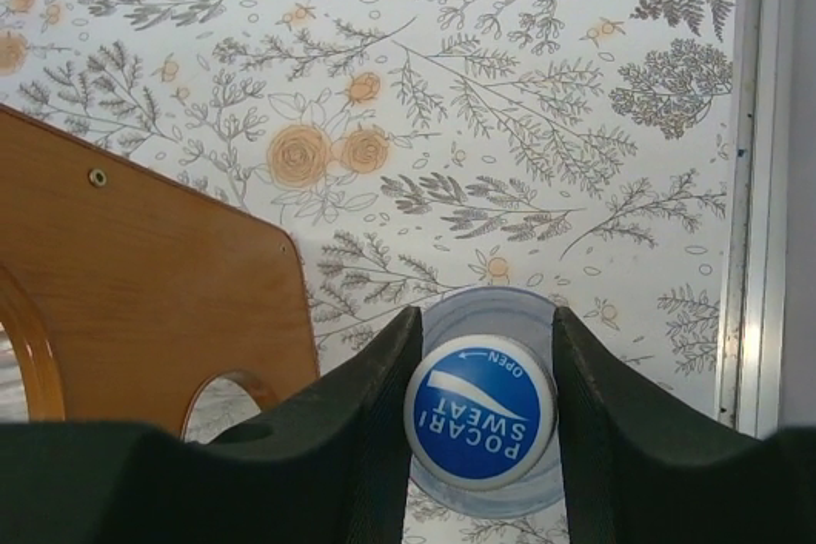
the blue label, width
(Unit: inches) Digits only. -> 0.9
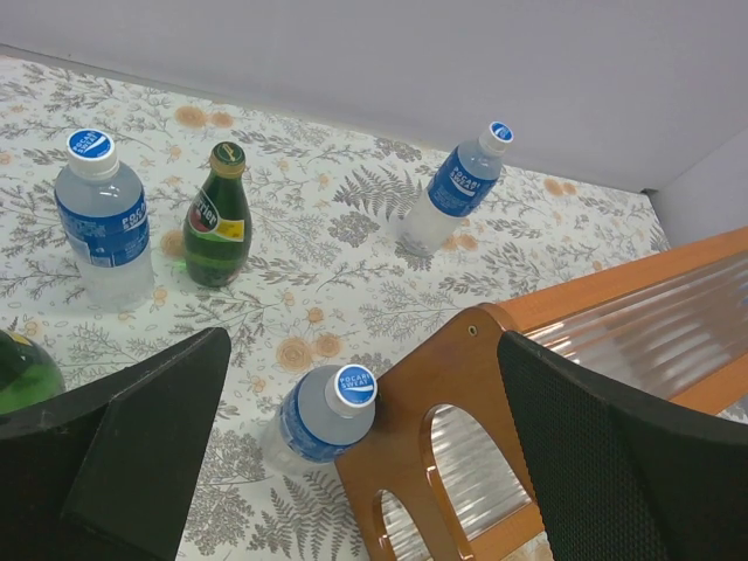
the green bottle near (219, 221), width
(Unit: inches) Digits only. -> 2.2
